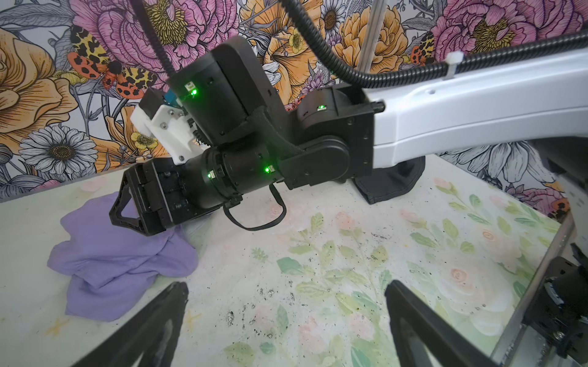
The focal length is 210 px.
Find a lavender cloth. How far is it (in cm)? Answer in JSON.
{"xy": [113, 260], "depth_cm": 33.2}
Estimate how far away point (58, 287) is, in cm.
34.0
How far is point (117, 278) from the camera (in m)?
0.322
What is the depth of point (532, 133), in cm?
15.4
